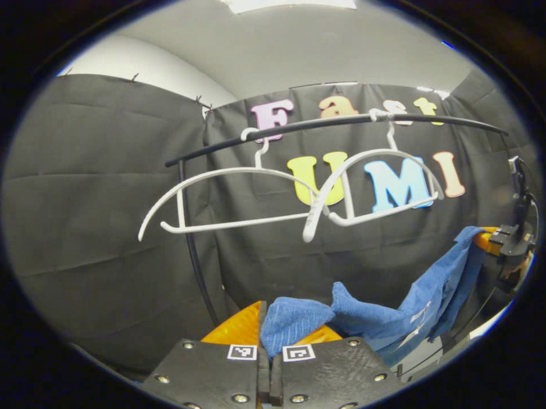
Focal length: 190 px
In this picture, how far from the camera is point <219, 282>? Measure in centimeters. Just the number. 97.6
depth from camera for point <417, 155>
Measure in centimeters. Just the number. 69.1
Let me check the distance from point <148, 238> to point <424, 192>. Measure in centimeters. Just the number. 139.0
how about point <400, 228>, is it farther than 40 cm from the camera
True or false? True
